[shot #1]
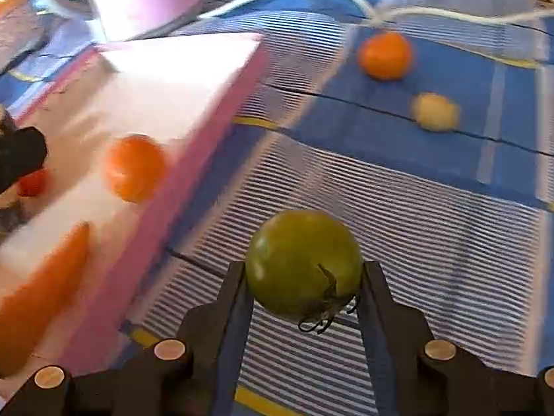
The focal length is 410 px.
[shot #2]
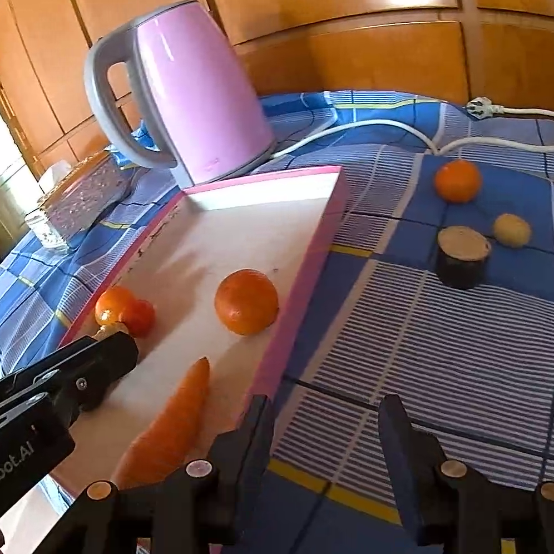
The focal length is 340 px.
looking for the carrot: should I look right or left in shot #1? left
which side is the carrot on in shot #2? left
